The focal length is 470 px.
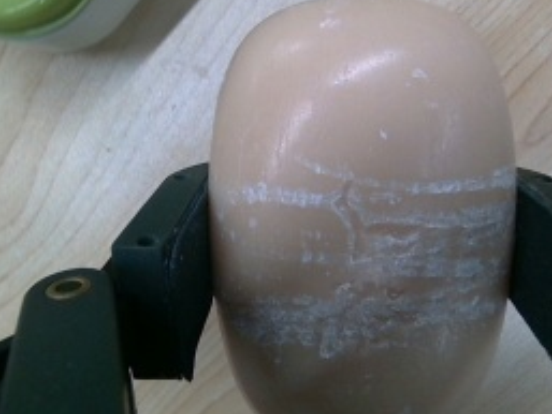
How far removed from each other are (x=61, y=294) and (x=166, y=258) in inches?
0.62

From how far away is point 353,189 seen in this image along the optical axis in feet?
0.214

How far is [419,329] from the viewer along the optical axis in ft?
0.233

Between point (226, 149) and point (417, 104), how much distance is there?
29 millimetres

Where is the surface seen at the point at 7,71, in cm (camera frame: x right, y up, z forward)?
(-7.7, 3.9, 13.9)

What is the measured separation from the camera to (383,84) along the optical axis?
0.064 meters

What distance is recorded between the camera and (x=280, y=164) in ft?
0.219

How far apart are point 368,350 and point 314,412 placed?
0.049 feet

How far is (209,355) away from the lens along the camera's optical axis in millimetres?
148

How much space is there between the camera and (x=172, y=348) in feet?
0.234

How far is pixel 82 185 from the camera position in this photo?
142 mm

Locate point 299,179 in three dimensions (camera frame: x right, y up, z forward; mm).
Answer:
(3, 4, 66)

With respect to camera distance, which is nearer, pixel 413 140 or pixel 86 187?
pixel 413 140

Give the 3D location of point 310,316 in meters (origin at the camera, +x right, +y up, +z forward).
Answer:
(0.005, -0.017, 0.072)

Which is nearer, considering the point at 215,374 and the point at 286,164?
the point at 286,164

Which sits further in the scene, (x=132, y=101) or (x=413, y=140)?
(x=132, y=101)

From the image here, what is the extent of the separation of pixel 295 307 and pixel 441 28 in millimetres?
48

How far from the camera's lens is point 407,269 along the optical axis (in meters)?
0.068

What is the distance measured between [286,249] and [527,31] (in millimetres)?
99

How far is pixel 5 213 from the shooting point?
0.481 feet

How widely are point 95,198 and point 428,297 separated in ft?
0.350
